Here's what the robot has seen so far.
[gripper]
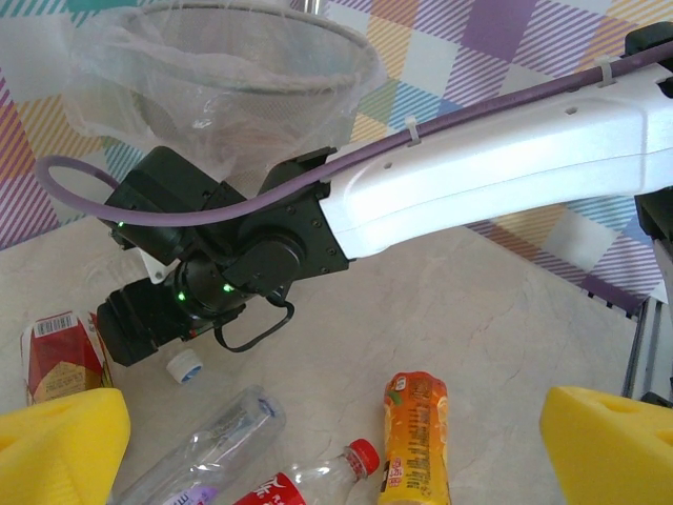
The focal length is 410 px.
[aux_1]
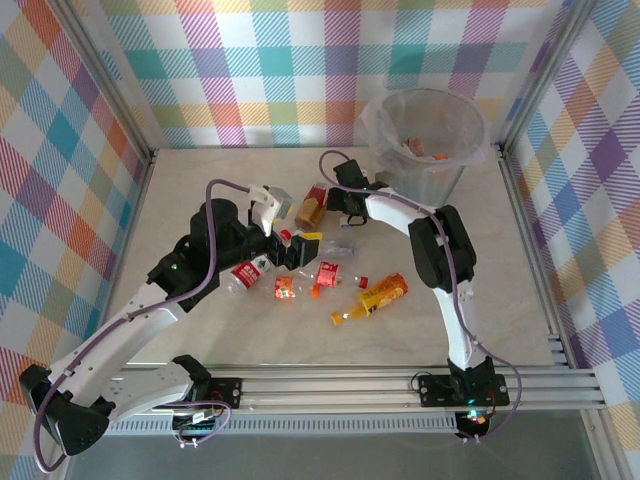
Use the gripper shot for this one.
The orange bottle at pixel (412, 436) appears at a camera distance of 0.364 m.
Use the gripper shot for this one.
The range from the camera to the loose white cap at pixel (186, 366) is 0.413 m.
